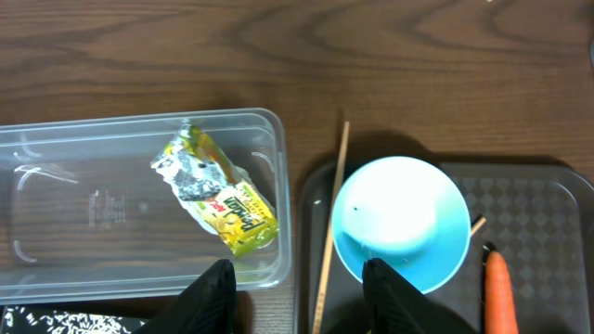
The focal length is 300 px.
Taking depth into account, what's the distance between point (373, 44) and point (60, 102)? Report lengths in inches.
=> 14.2
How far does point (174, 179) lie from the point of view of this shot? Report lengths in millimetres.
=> 260
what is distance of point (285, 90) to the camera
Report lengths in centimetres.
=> 33.2
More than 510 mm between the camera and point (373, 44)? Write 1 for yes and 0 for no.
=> 0
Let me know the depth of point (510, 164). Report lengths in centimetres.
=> 31.0
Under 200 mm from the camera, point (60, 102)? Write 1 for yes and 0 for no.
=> 0
